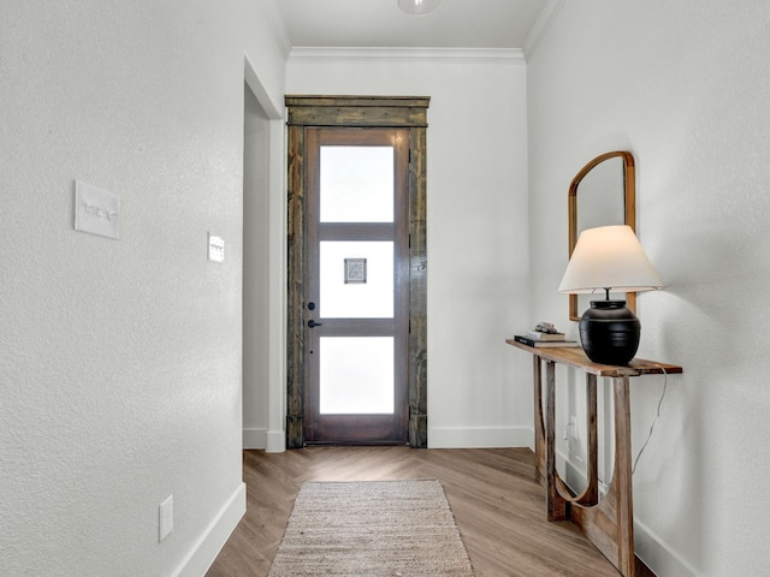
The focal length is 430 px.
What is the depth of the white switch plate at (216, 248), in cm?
186.5
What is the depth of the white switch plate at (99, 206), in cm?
108.0
